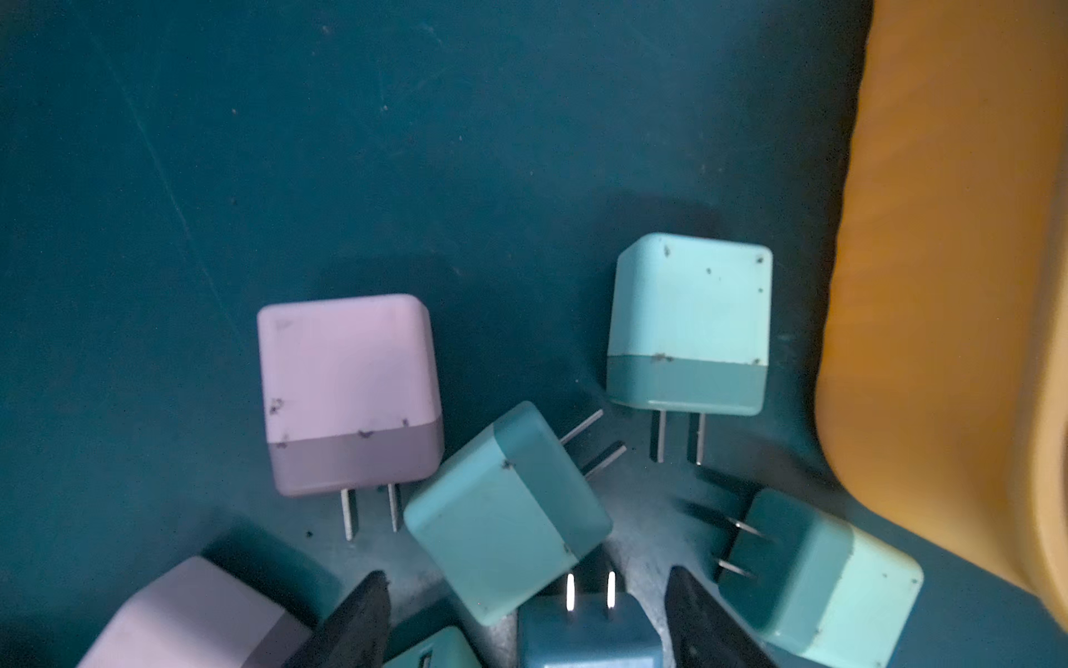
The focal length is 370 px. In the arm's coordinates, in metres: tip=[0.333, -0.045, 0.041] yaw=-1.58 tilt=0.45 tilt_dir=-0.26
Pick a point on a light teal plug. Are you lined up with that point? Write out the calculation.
Light teal plug: at (825, 590)
Going straight down, the gripper lands at: (525, 550)
Gap right in the image ~ 0.089 m
Gap up in the image ~ -0.015 m
Image right, in the arm's axes = (cos(yaw), sin(yaw)) = (cos(-1.58), sin(-1.58)) = (-0.009, -1.000)
Image up, in the arm's axes = (-sin(yaw), cos(yaw)) = (1.000, -0.009)
Move = gap right * image right + gap up * image up = 0.089 * (-0.009, -1.000) + (-0.015) * (1.000, -0.009) = (-0.016, -0.089) m
Goal = tip + move = (0.333, -0.045) + (-0.016, -0.089) = (0.317, -0.134) m
Length of the move = sqrt((-0.016)**2 + (-0.089)**2) = 0.090 m
Lined up (within 0.02 m)? 0.090 >= 0.02, so no
